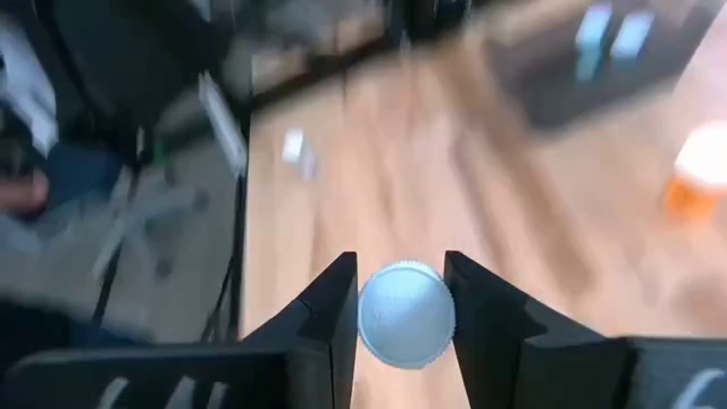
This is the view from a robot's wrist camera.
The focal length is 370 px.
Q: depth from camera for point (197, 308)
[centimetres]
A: 154.5 centimetres
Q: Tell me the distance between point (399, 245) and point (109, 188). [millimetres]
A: 1493 millimetres
